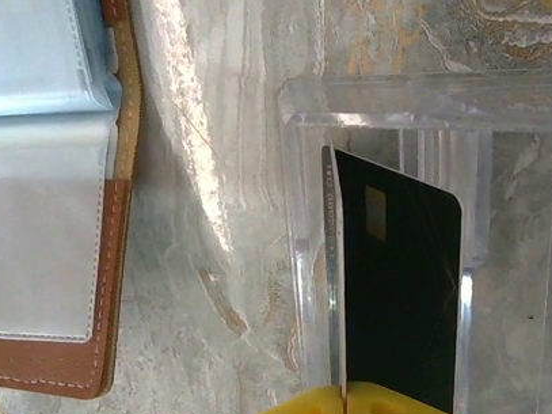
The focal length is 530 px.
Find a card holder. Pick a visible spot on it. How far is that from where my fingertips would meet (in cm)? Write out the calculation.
Where the fingertips would meet: at (341, 406), depth ≈ 9.3 cm
Card holder: at (0, 194), depth ≈ 14.9 cm
Ahead = object depth − fingertip depth = 14.9 − 9.3 = 5.6 cm
Right of the fingertips ≈ -9.6 cm
Down from the fingertips ≈ -3.9 cm
Total distance = √(ahead² + right² + down²) = √(5.6² + (-9.6)² + (-3.9)²) = 11.8 cm
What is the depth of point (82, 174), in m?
0.14
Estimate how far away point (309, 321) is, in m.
0.16
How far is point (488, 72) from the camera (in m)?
0.12
